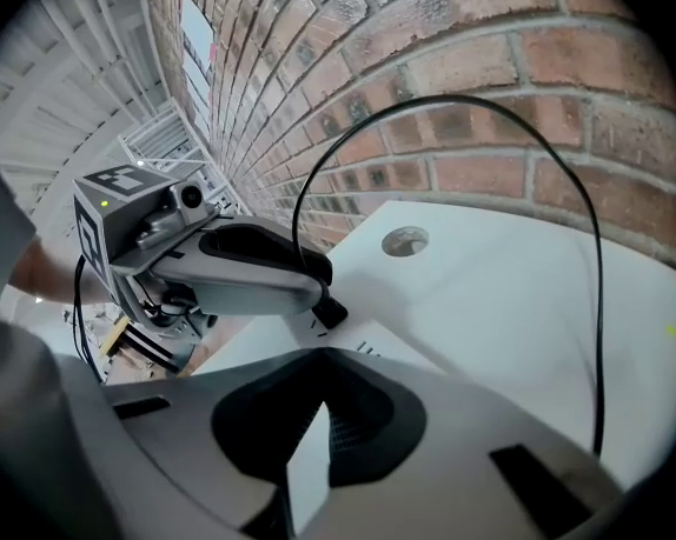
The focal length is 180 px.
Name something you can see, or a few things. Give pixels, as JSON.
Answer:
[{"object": "strip", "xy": [360, 348]}]

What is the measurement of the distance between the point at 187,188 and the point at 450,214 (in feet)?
0.914

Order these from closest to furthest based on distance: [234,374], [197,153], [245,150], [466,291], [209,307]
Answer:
1. [234,374]
2. [209,307]
3. [466,291]
4. [245,150]
5. [197,153]

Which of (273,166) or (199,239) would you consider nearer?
(199,239)

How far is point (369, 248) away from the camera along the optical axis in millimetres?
227

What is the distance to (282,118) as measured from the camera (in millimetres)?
315

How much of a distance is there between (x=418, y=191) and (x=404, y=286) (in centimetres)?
16.6

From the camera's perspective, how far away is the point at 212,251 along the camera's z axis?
3.58 inches

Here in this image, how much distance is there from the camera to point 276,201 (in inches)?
31.81

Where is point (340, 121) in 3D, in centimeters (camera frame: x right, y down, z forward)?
(0.8, -24.5, 23.5)

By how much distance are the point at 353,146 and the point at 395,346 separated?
30.2 centimetres

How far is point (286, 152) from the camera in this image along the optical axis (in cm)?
41.4

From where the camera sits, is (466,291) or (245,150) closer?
(466,291)

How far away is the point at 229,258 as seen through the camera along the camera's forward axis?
3.53 inches

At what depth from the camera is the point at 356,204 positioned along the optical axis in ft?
1.240

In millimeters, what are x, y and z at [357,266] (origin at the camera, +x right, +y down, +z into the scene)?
(24, -4, 213)

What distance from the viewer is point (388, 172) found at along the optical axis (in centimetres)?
25.7
